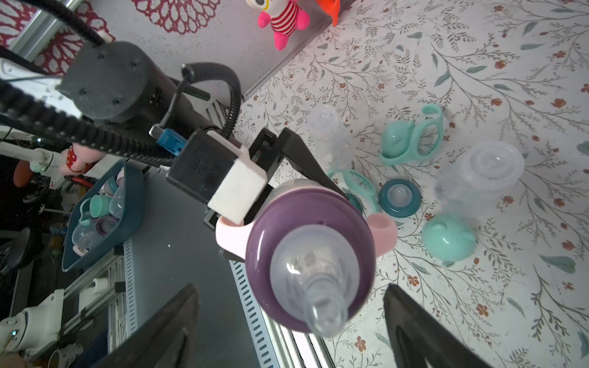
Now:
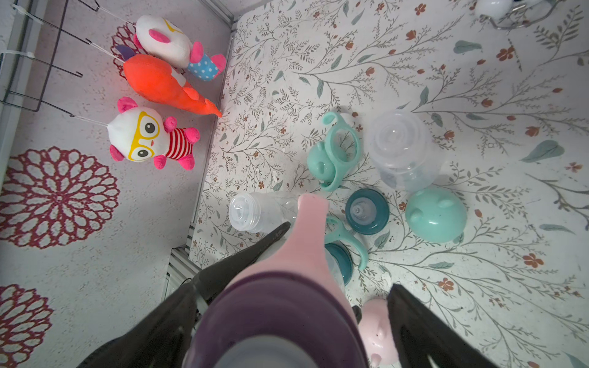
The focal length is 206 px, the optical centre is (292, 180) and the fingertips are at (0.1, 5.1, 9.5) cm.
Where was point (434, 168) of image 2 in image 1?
[479, 210]
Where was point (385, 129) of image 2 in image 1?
[492, 152]
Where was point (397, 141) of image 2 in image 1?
[493, 168]
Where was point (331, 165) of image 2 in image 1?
[405, 146]
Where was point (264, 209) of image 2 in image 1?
[335, 134]
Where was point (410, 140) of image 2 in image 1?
[503, 175]
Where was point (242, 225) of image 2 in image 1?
[315, 130]
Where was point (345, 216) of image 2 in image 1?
[380, 190]
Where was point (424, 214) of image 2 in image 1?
[447, 229]
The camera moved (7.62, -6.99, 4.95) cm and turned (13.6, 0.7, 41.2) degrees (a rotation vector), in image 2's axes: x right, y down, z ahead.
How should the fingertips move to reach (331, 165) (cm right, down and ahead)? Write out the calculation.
Same point in image 1: (405, 146)
Lens distortion: small
With the camera's turn undone = (405, 146) rotated by (-13.6, -0.7, -41.2) degrees = (365, 130)
Parallax in y = 130 − 165 = -35 px
Pixels from centre = 130 − 180 = -50 px
Depth = (focal length × move down − pixels from centre × move ahead) ÷ parallax = (206 × (-6.99) − (-50) × 4.95) ÷ (-35) = (-1439.94 − (-247.5)) ÷ (-35) = -1192.44 ÷ (-35) = 34.1 cm
Right of the camera ≈ 6.5 cm
Down from the camera ≈ -2.3 cm
Offset = (right, down, depth) − fingertips = (6.5, -2.3, 34.1) − (0.1, 5.1, 9.5) = (6.4, -7.4, 24.6) cm
Between the fingers? no
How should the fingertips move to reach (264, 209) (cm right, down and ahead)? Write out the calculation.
Same point in image 1: (335, 134)
Lens distortion: small, but non-square pixels can throw off triangulation
Estimated depth ≈ 31.3 cm
Right of the camera ≈ -4.1 cm
Down from the camera ≈ 4.2 cm
Offset = (right, down, depth) − fingertips = (-4.1, 4.2, 31.3) − (0.1, 5.1, 9.5) = (-4.2, -0.9, 21.8) cm
Between the fingers? no
